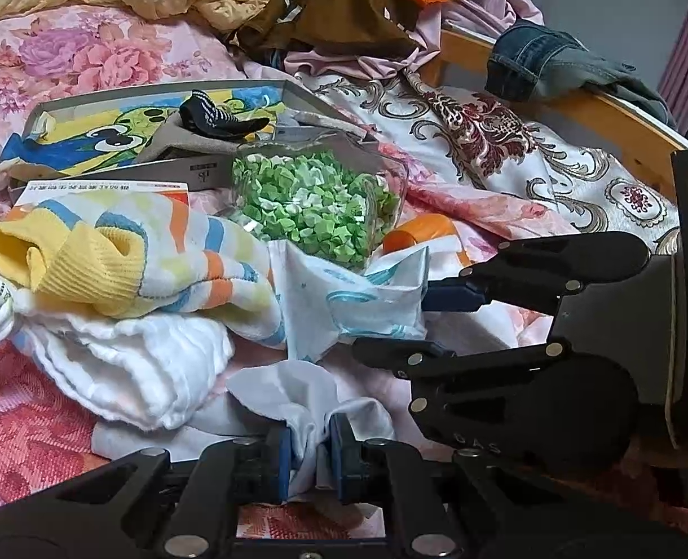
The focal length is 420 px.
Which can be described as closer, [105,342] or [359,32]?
[105,342]

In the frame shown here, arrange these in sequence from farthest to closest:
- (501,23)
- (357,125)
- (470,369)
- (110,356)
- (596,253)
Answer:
(501,23) > (357,125) > (596,253) > (470,369) > (110,356)

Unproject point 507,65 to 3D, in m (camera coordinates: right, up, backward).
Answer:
(0.227, 0.298, -0.497)

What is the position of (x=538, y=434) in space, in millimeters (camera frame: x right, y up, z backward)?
(65, -49, -122)

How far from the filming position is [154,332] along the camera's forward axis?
14.3cm

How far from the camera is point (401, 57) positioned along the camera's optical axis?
608 millimetres

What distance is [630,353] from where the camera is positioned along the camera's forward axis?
128mm

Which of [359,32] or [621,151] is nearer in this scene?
[621,151]

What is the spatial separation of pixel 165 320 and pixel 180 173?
21.4 cm

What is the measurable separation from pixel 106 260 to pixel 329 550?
0.122 meters

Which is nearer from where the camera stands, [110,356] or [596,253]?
[110,356]

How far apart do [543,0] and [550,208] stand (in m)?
2.611

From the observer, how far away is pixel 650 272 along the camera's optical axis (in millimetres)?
149

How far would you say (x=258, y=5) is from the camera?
67.0 cm

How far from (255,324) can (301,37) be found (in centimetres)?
58.7

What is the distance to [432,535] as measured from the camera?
0.059 metres

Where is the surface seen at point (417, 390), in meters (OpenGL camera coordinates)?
(0.031, -0.045, -0.168)

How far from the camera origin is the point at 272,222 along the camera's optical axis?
28.6 centimetres

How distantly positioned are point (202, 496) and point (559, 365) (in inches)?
5.08

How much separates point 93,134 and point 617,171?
24.72 inches

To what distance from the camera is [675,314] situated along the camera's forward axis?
0.404ft

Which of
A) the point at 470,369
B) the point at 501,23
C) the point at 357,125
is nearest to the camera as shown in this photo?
the point at 470,369

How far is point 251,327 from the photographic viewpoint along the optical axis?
0.192 metres
